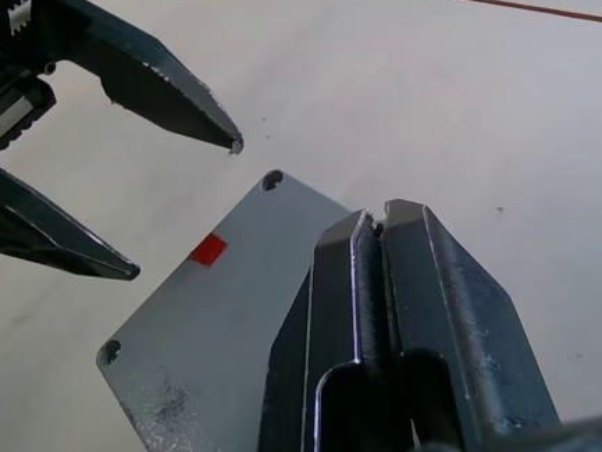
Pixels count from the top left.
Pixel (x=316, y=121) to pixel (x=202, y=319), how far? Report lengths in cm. 13.8 centimetres
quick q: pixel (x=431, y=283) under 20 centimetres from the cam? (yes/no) yes
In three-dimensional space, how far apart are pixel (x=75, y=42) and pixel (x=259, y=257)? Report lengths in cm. 9.9 centimetres
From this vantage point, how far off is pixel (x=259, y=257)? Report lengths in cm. 13.8 centimetres
